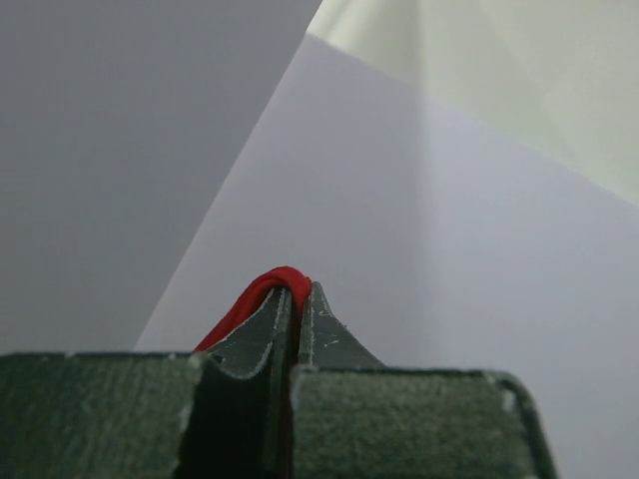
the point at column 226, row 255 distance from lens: 769 mm.
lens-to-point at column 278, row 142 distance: 744 mm.
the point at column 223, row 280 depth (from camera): 769 mm.
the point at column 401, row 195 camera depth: 677 mm.
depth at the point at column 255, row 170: 756 mm.
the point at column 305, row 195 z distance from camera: 722 mm.
